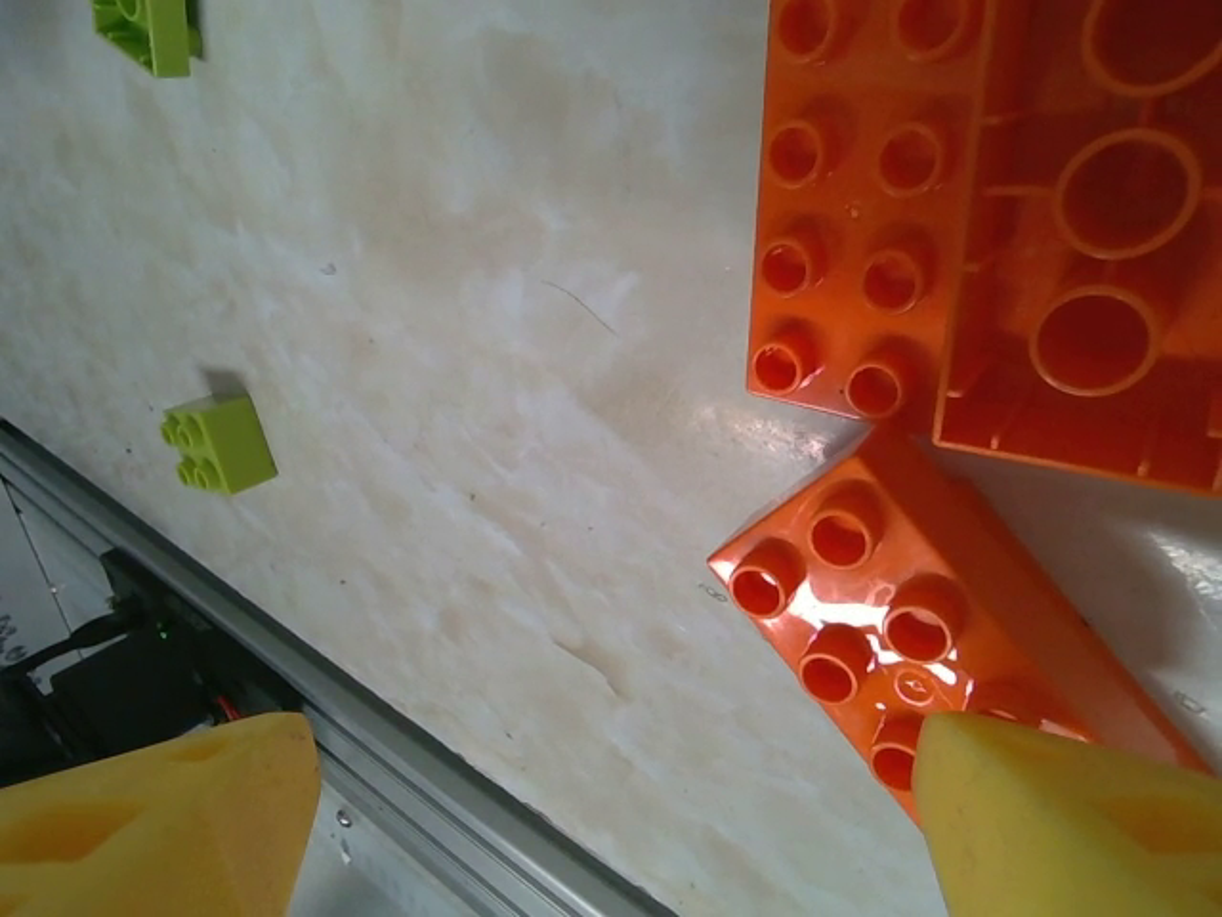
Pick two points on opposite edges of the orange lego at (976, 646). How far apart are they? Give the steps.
True span ≈ 4.0 cm
Edges: (856, 748), (1052, 583)
Span in the image = sqrt((1052 - 856)^2 + (748 - 583)^2) = 256 px
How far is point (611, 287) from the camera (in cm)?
15.1
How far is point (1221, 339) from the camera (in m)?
0.082
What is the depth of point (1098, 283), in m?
0.083
